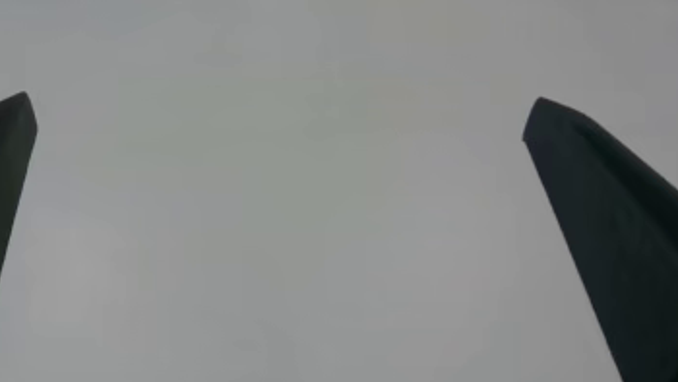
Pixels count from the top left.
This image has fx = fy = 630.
Operator: Is the surface at (312, 76) more remote from the camera than the surface at (43, 150)?
Robot: Yep.
Operator: Where along the depth axis is the surface at (496, 222), counting from the camera? Answer in a sentence.
Robot: It's 30.2 centimetres away.
Operator: If I'm looking through this camera, how far away is the surface at (479, 289)? Tell me briefly.
Robot: Roughly 27.6 centimetres.
Operator: Estimate how far from the lens the surface at (262, 359) is. Tell me briefly.
Robot: About 24.3 centimetres from the camera.
Operator: How far does the camera sit from the surface at (365, 125)? Tell me briefly.
Robot: 33.7 centimetres from the camera.
Operator: Report the depth value at the surface at (285, 159). Answer in a sentence.
Robot: That's 31.3 centimetres.
Operator: Please estimate how far the surface at (262, 359) lies from the surface at (479, 289). Answer in a sentence.
Robot: The distance is about 9.5 centimetres.
